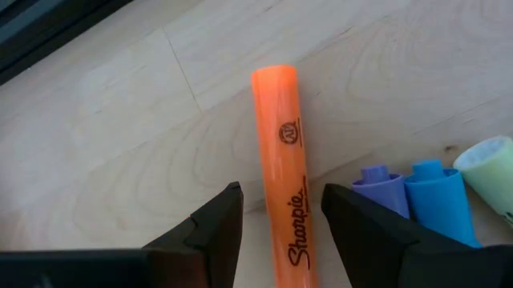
Prompt: Horizontal alignment with the chunky blue marker at (435, 186) requires moving which way, left or right?
Response: Right

Prompt: Relative to the hand, does the purple marker at (380, 186) fall on the left or right?
Response: Right

